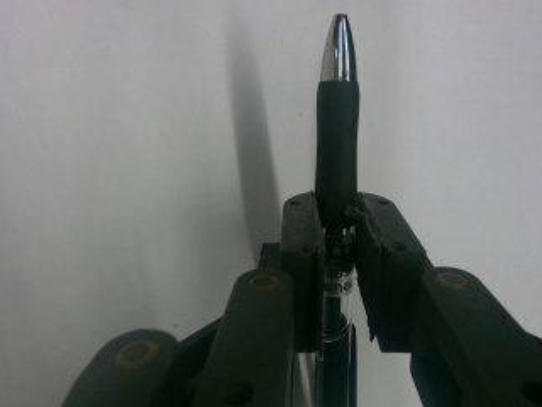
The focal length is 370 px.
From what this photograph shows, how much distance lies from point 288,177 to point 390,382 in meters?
0.098

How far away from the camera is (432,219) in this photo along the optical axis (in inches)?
6.01

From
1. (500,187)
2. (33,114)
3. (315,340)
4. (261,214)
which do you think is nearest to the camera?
(315,340)

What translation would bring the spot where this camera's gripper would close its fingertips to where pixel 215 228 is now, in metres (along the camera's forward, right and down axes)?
(0.009, -0.036, 0.002)

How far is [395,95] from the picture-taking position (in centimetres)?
14.1

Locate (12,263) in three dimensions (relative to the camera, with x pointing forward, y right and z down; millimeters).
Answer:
(103, -68, 16)

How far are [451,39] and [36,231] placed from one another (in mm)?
166

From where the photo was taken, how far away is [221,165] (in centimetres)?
12.0

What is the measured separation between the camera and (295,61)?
0.126m

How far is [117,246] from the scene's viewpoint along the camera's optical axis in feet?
0.364

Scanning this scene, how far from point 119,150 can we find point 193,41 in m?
0.040

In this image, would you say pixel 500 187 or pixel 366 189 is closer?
pixel 366 189

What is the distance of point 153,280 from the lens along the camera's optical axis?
4.52 inches

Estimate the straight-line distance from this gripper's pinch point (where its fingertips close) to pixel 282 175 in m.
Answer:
0.027

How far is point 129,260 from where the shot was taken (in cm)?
11.2

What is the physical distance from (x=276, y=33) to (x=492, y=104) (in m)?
0.107

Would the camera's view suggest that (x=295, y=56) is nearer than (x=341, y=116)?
No

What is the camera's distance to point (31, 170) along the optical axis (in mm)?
102

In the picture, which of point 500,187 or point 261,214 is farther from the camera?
point 500,187

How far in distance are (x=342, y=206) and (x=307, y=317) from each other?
0.028 m

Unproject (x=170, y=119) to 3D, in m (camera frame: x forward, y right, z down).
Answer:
(0.113, -0.030, -0.025)

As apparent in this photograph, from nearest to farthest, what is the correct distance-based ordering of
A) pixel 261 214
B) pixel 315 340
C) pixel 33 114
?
pixel 315 340 < pixel 33 114 < pixel 261 214

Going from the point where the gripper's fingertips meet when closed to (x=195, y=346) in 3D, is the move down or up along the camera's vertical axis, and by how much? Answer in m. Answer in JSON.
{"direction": "down", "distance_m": 0.018}

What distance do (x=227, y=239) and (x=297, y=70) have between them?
0.062 metres

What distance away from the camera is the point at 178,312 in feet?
0.388

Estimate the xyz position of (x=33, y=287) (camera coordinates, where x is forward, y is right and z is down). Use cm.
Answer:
(10.4, -6.4, 2.3)

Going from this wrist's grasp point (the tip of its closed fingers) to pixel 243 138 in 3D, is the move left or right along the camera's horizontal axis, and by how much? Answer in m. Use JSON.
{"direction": "left", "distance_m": 0.027}
